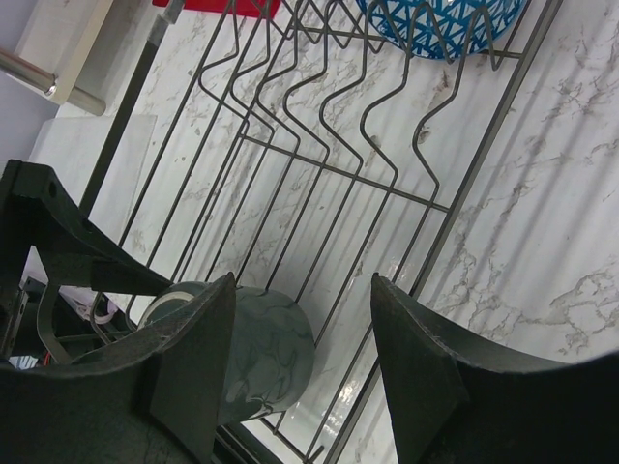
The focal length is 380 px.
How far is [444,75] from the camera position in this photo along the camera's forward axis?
0.283m

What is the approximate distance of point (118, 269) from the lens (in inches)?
9.05

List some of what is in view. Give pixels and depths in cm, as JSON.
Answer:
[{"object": "rack bars", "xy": [319, 164], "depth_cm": 32.2}, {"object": "bowl", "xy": [445, 24], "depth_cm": 26.3}, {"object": "mug", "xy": [261, 353], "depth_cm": 21.9}]

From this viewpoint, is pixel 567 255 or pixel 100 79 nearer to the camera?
pixel 567 255

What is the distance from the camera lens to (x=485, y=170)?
25.6cm

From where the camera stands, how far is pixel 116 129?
0.940 feet

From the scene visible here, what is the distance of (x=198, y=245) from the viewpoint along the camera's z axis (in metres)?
0.378

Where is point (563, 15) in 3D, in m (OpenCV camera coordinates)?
(0.170, -0.145, 0.250)

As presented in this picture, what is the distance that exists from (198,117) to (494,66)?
30.0 cm

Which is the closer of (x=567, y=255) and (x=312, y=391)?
(x=567, y=255)

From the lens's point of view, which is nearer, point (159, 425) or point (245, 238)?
point (159, 425)

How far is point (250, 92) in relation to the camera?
0.387 metres

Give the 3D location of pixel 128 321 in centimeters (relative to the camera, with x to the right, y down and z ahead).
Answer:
(-19.6, 9.7, 41.0)

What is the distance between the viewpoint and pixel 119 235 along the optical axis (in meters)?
0.448

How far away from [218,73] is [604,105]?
35.3cm

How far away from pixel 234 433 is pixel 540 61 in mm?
363

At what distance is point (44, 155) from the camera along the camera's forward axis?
59.5 cm

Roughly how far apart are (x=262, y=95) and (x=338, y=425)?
30.4 centimetres
